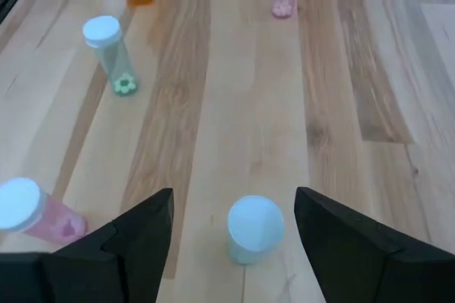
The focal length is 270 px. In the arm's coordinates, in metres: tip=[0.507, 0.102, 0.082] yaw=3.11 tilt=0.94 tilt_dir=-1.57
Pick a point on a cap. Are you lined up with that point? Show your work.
Cap: pixel (14, 209)
Spot straight below the gripper: (235, 216)
Offset right in the image ≈ -0.106 m
Offset up in the image ≈ 0.004 m
Image right, in the arm's axes = (cos(yaw), sin(yaw)) = (cos(3.11), sin(3.11)) = (-1.000, 0.032)
Image up, in the arm's axes = (-sin(yaw), cos(yaw)) = (-0.032, -1.000)
Move = offset right × image right + offset up × image up = -0.106 × (-1.000, 0.032) + 0.004 × (-0.032, -1.000) = (0.106, -0.007) m
New position = tip + move = (0.507, 0.102) + (0.106, -0.007) = (0.613, 0.095) m
Distance to move = √(0.106² + (-0.007)²) = 0.106 m
Lined up (within 0.02 m)? 0.106 ≥ 0.02, so no
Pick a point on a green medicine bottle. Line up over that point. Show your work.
Green medicine bottle: pixel (102, 32)
Spot straight below the gripper: (235, 216)
Offset right in the image ≈ -0.088 m
Offset up in the image ≈ 0.131 m
Image right, in the arm's axes = (cos(yaw), sin(yaw)) = (cos(3.11), sin(3.11)) = (-1.000, 0.032)
Image up, in the arm's axes = (-sin(yaw), cos(yaw)) = (-0.032, -1.000)
Move = offset right × image right + offset up × image up = -0.088 × (-1.000, 0.032) + 0.131 × (-0.032, -1.000) = (0.084, -0.134) m
New position = tip + move = (0.507, 0.102) + (0.084, -0.134) = (0.591, -0.032) m
Distance to move = √(0.084² + (-0.134)²) = 0.158 m
Lined up to begin with (within 0.02 m)? 0.158 ≥ 0.02, so no
